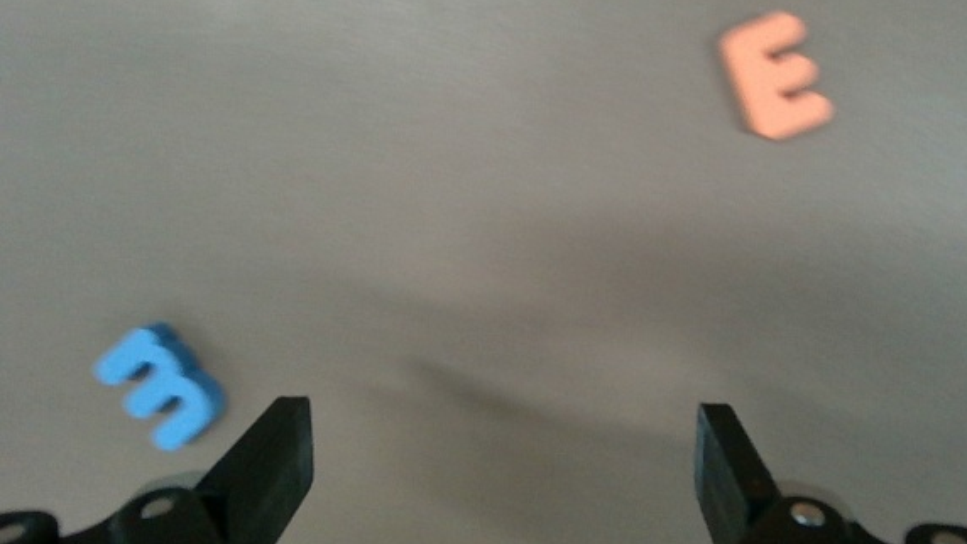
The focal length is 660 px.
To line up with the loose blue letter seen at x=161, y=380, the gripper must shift left.
